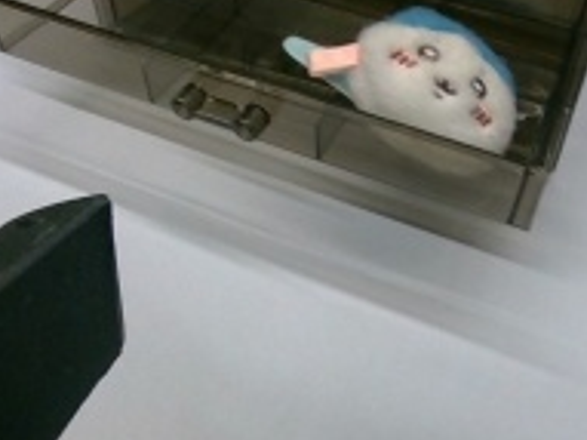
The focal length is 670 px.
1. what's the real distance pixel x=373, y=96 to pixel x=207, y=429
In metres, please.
0.118
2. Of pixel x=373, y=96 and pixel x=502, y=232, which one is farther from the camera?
pixel x=502, y=232
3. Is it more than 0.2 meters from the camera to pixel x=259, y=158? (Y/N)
Y
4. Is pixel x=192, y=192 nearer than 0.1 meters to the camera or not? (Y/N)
N
